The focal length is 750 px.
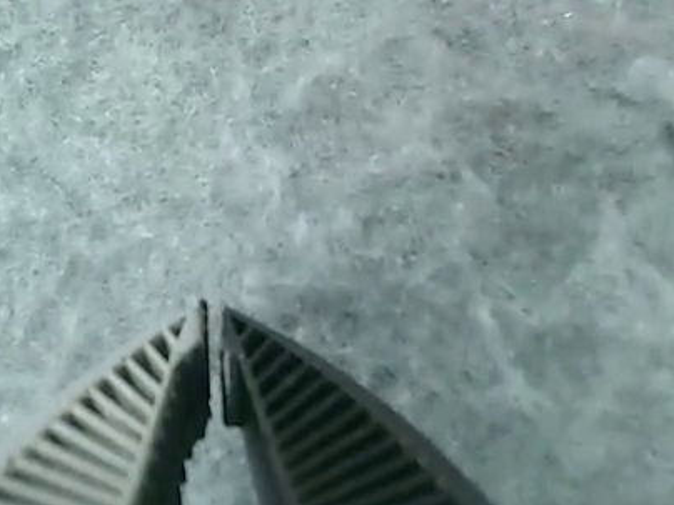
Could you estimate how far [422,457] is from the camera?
9.3 cm

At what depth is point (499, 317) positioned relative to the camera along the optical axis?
0.154m

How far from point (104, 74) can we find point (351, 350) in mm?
86

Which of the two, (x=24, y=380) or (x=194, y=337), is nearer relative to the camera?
(x=194, y=337)

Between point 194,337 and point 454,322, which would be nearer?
point 194,337

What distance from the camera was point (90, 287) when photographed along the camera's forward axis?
0.158 meters

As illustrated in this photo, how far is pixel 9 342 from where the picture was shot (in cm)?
15.6

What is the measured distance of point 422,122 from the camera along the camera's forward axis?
0.544ft

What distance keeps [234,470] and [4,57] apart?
4.35 inches

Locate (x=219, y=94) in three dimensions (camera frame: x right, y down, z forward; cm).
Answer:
(-2.7, -3.6, 16.9)

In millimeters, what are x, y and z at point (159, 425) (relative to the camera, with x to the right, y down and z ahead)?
(-23, 23, 98)

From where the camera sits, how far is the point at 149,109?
16.9 centimetres

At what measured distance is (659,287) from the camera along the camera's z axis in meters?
0.155

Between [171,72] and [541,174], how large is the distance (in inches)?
3.39

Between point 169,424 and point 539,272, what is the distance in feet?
0.285

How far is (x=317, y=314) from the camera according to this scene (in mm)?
155

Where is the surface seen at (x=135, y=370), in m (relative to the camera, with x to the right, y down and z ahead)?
(-0.029, 0.017, 0.109)

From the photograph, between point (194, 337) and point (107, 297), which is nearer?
point (194, 337)

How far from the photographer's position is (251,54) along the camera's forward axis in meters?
0.172

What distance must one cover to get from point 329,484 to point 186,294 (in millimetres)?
76

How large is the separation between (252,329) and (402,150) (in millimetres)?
61
